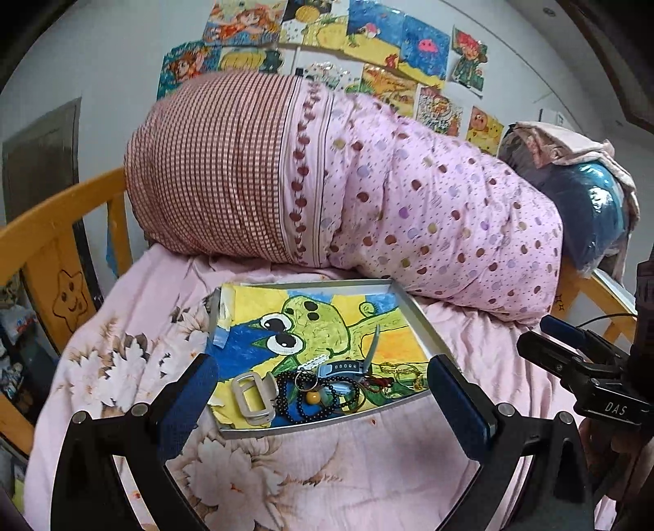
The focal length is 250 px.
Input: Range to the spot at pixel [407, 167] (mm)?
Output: It's roughly 368 mm from the lens.
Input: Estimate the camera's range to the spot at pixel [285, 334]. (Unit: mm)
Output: The camera is 384 mm from the spot at pixel [285, 334].
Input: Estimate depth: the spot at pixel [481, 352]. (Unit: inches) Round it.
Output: That's 16 in.
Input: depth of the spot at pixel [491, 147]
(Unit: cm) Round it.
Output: Estimated at 98 cm.
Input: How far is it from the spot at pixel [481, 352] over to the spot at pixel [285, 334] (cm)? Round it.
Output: Estimated: 37 cm.
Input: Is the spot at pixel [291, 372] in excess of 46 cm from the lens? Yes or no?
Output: No
